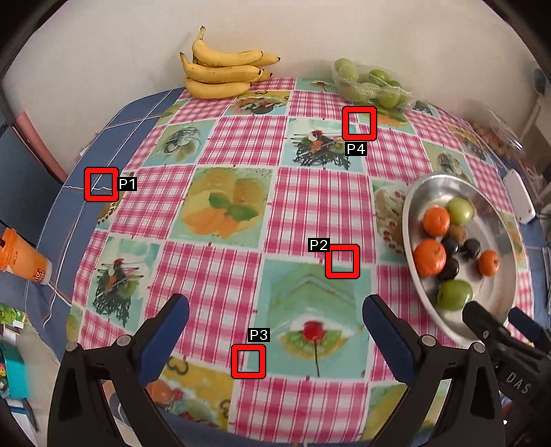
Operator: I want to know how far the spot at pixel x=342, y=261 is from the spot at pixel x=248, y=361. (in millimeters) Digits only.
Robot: 140
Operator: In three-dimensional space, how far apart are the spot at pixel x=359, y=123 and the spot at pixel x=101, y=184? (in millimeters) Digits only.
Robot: 504
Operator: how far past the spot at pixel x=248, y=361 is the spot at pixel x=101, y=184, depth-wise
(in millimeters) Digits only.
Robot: 133
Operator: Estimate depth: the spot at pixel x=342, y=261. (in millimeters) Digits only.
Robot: 214
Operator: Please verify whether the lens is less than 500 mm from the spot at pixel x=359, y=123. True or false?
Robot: true
